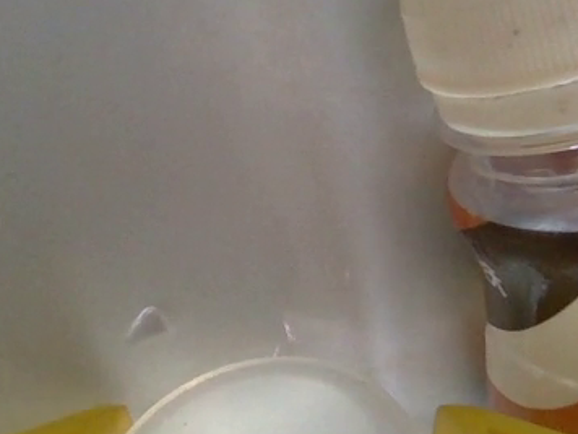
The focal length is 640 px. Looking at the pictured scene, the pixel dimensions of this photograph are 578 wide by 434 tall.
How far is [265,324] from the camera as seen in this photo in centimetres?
9.6

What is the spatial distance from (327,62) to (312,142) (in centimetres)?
1.1

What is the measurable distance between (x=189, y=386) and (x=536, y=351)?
0.046 m

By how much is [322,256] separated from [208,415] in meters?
0.028

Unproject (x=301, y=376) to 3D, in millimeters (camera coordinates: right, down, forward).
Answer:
(2, 23, 91)

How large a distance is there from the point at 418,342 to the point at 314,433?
3.0 centimetres

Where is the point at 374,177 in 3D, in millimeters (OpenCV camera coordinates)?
(12, -6, 92)

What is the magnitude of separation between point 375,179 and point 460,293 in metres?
0.030

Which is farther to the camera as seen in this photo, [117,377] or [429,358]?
[429,358]

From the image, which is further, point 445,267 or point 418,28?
point 445,267

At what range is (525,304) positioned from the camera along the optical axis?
7.9 centimetres

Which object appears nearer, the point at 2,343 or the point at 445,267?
the point at 2,343

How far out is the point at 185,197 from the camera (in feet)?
0.269

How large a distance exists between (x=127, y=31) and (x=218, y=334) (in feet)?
0.147

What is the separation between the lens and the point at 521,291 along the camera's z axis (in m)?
0.078

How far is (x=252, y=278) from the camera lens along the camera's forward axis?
92 millimetres

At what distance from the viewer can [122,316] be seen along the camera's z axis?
3.39 inches

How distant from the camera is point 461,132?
0.073m

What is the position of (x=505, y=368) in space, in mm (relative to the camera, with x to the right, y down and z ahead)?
(30, 21, 89)

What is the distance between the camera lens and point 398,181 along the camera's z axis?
0.094m

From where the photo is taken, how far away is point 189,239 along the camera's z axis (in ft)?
0.278
